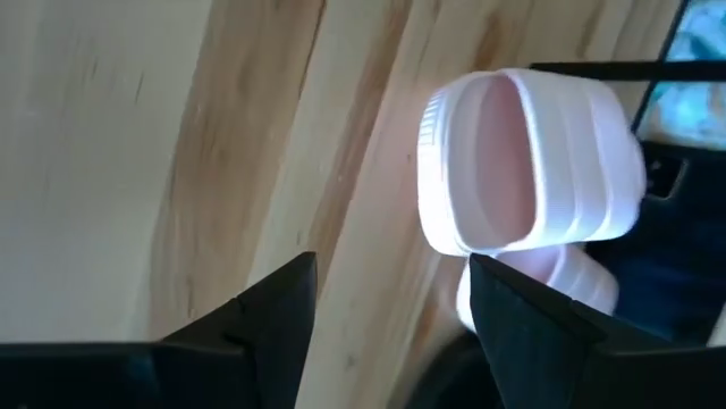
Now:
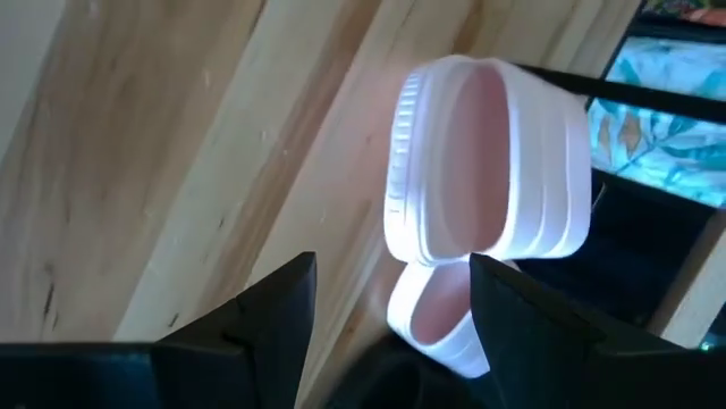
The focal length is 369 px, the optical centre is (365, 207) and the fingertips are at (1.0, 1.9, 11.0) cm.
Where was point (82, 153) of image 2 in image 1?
[200, 203]
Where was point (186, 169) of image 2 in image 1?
[268, 202]
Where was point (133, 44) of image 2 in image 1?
[223, 126]
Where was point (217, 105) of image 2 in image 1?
[282, 152]
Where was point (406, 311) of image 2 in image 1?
[468, 308]
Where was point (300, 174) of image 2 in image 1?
[354, 194]
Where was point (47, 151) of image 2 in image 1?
[181, 206]
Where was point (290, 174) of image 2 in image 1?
[347, 195]
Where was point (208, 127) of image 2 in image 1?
[278, 170]
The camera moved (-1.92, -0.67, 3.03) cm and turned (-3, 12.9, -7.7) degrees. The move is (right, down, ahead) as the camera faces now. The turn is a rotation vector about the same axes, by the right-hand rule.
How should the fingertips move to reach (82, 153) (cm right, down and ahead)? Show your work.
Same point in image 1: (200, 203)
Lens distortion: small, but the parallax is too slight for a reliable depth
Estimated depth ≈ 9.9 cm
Right of the camera ≈ -7.8 cm
Down from the camera ≈ -1.5 cm
Offset = (right, down, depth) − fingertips = (-7.8, -1.5, 9.9) − (1.0, 1.9, 11.0) = (-8.8, -3.4, -1.1) cm
Between the fingers? no
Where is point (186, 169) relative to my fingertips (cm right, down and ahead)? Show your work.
Same point in image 1: (268, 202)
Lens distortion: small
Corrected for the turn = (268, 202) rotated by (3, -12.9, 7.7) degrees = (175, 161)
Disparity in x = 175 − 186 = -11 px
Pixels from centre = 175 − 365 = -190 px
Depth = (focal length × move right − pixels from centre × move ahead) / disparity = (369 × (-1.92) − (-190) × 3.03) / (-11) = (-708.48 − (-575.7)) / (-11) = -132.78 / (-11) = 12.1 cm
Right of the camera = (x − centre x) × depth / focal length = (186 − 365) × 12.1 / 369 = -5.9 cm
Down from the camera = (y − centre y) × depth / focal length = (169 − 207) × 12.1 / 369 = -1.2 cm
Offset = (right, down, depth) − fingertips = (-5.9, -1.2, 12.1) − (1.0, 1.9, 11.0) = (-6.9, -3.1, 1.1) cm
Between the fingers? no
